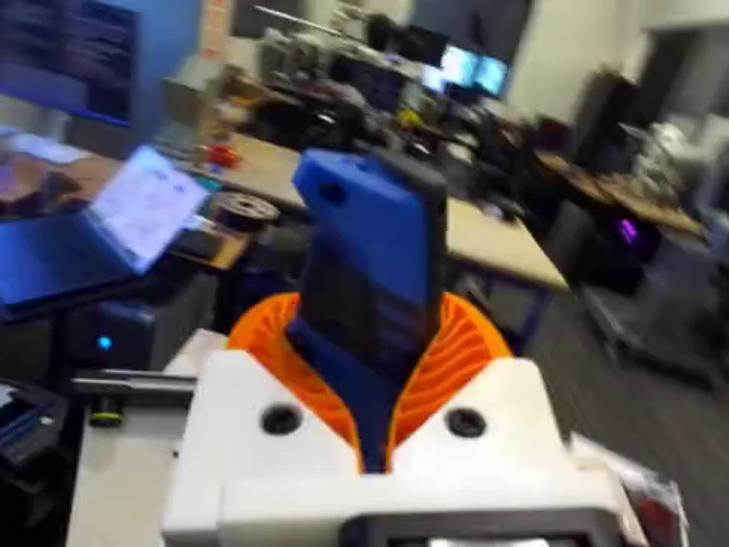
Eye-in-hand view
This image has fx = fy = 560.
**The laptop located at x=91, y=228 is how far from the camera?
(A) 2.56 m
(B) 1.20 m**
B

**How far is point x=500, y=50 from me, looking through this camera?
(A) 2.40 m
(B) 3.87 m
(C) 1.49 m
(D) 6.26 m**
D

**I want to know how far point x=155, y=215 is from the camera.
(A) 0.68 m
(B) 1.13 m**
B

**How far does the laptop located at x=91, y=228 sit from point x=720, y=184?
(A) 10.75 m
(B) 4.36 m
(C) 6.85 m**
B

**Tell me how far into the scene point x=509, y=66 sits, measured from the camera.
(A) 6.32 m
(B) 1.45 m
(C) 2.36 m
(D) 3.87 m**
A

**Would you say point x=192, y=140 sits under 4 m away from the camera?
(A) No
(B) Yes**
B

